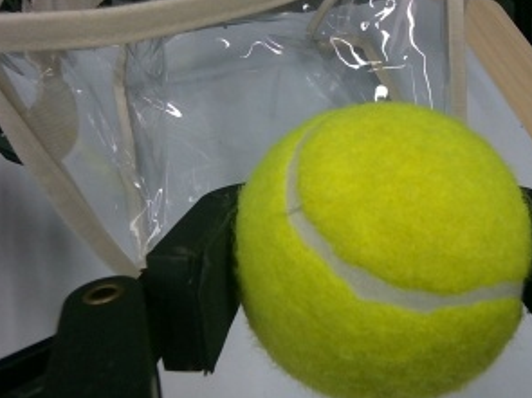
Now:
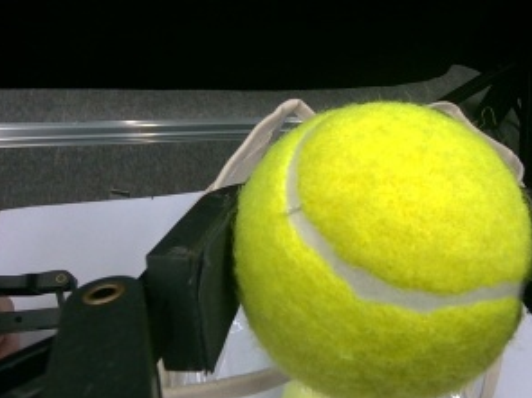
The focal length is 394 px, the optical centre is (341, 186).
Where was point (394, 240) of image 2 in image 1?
moved
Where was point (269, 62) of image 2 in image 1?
out of view
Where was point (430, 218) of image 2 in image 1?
moved
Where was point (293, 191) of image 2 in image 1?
moved
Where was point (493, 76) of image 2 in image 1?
out of view
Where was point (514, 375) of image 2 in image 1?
hidden
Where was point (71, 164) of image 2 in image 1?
hidden
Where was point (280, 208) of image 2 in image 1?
moved
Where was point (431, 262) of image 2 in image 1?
moved
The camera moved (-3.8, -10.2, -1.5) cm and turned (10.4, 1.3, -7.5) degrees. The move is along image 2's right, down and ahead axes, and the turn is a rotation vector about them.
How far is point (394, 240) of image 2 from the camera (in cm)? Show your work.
Match in image 1: it moved, so can't triangulate
Depth ≈ 6.6 cm
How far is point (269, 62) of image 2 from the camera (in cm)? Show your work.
Match in image 1: out of view, so can't triangulate
Depth ≈ 127.4 cm
